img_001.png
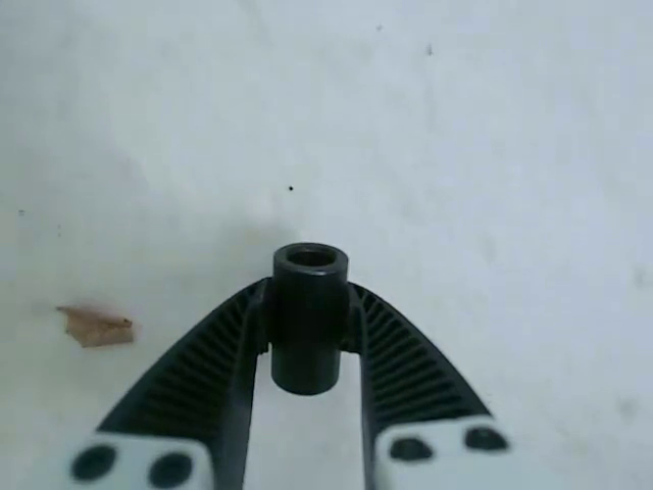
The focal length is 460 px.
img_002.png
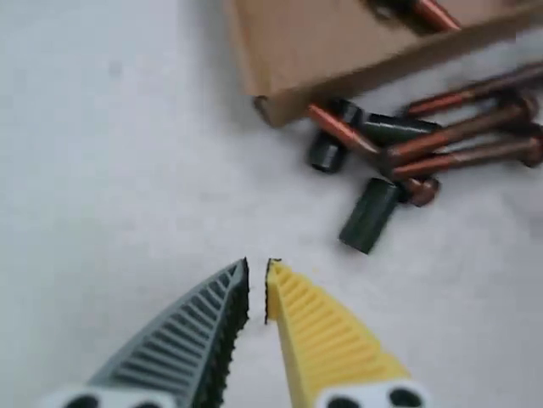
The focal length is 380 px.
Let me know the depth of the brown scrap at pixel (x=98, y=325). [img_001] Roughly 158 mm from the viewpoint.
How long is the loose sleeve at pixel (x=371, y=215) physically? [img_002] 41 mm, roughly.
